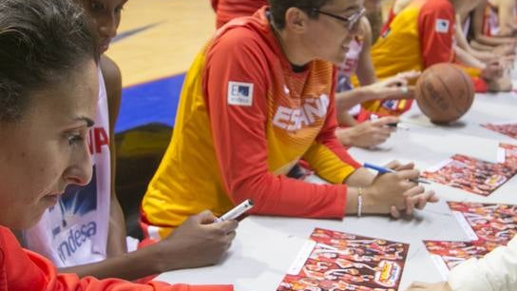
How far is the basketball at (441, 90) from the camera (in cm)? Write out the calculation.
Edge pixels: (445, 63), (445, 125)
Actual size ≈ 30.3 cm
Apparent size = 125 - 63 = 62 px
Focal length ≈ 650 px
Distance = focal length · actual size / apparent size = 650 · 30.3 / 62 = 317.7 cm
